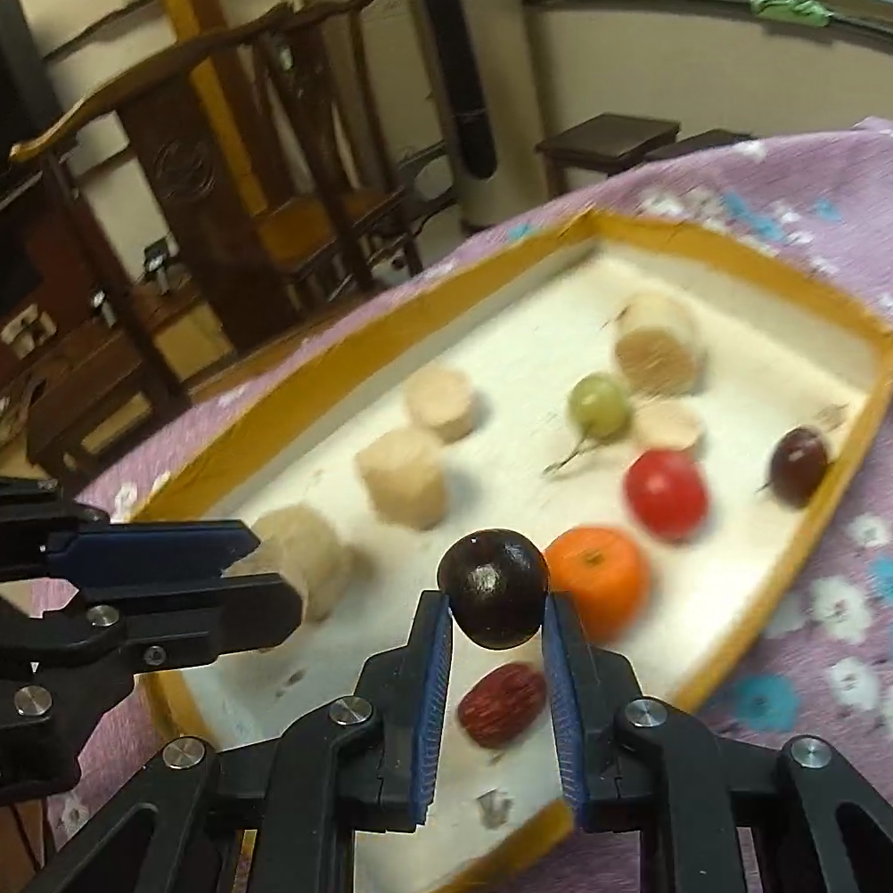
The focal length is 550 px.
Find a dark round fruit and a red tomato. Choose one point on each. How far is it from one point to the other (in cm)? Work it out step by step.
Dark round fruit: pixel (495, 600), depth ≈ 11.6 cm
Red tomato: pixel (664, 493), depth ≈ 17.4 cm
Offset across the image ≈ 6.0 cm
Depth offset = 17.4 - 11.6 = 5.8 cm
Total distance = √(offset across the image² + depth offset²) = √(6.0² + 5.8²) = 8.3 cm
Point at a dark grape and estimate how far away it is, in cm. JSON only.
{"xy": [799, 462], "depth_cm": 17.5}
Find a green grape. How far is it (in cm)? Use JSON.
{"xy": [597, 406], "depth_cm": 20.9}
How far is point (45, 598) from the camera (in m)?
0.22
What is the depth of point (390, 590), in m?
0.20
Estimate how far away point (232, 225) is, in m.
0.68
